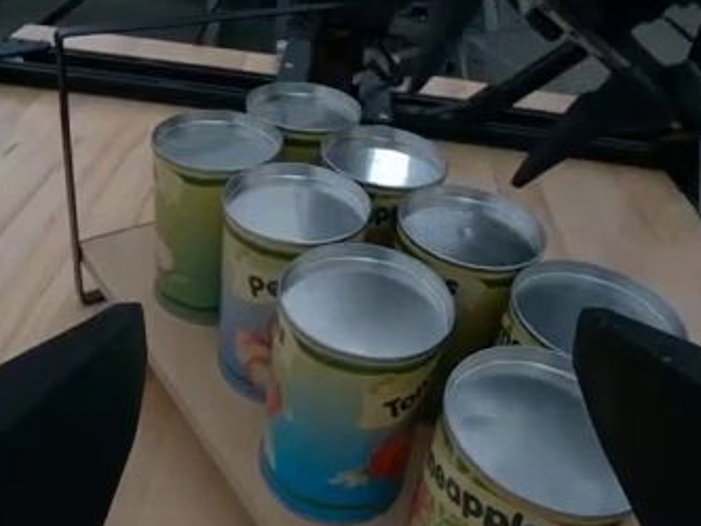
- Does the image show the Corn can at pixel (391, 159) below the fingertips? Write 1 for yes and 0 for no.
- 0.
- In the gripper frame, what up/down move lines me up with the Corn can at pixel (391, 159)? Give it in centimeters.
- 3 centimetres down.
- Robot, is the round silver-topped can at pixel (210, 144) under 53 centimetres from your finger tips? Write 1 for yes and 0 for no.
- 1
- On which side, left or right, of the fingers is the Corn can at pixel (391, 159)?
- Right.
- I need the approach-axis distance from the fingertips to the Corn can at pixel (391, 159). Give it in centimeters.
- 25 centimetres.
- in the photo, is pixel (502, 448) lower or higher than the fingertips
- Lower.
